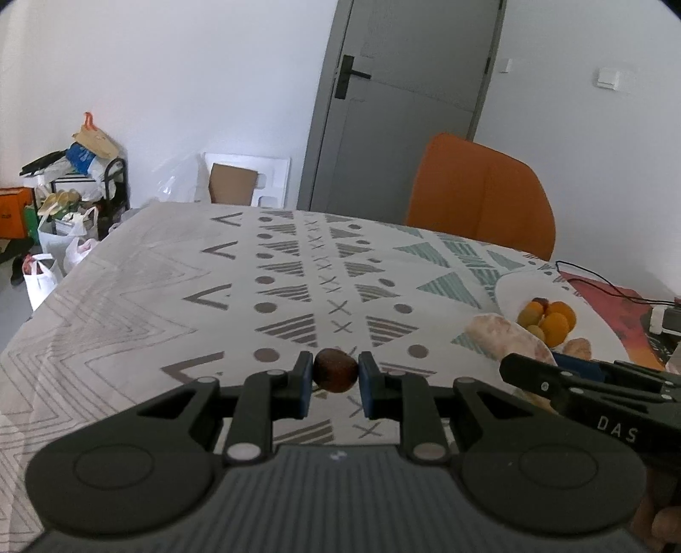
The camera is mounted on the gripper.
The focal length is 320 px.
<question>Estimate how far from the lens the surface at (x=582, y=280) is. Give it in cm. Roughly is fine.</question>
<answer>52 cm.</answer>
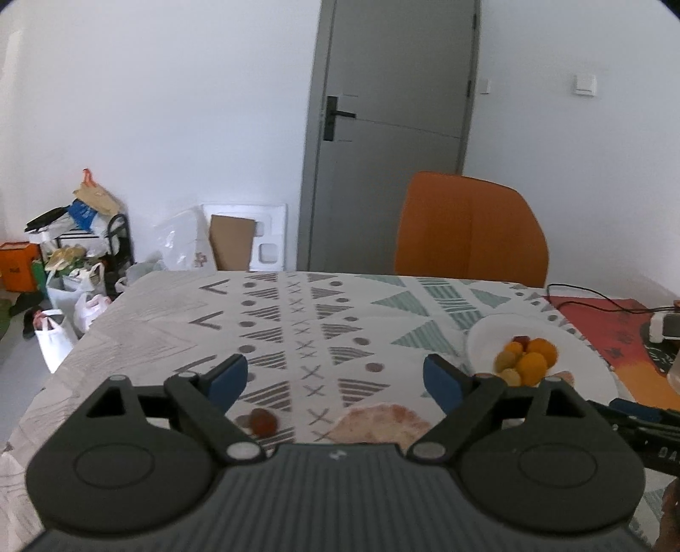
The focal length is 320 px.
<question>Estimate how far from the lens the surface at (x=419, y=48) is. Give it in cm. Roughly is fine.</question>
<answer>130 cm.</answer>
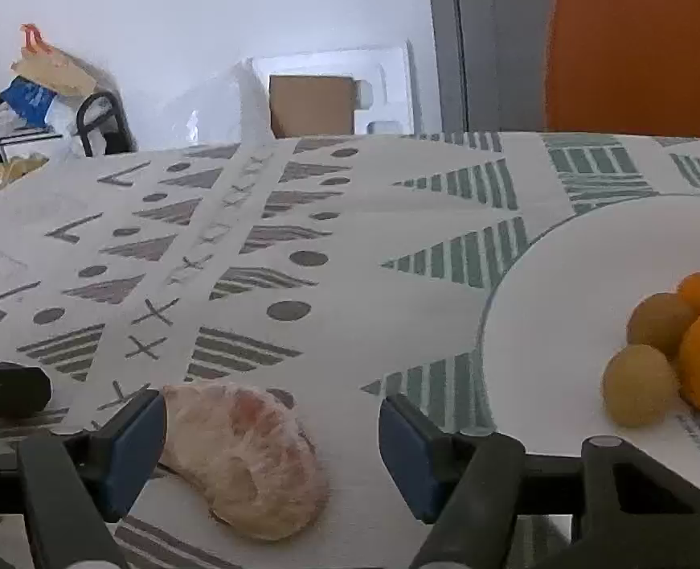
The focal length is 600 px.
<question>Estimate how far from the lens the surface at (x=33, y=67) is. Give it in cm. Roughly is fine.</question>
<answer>162 cm.</answer>
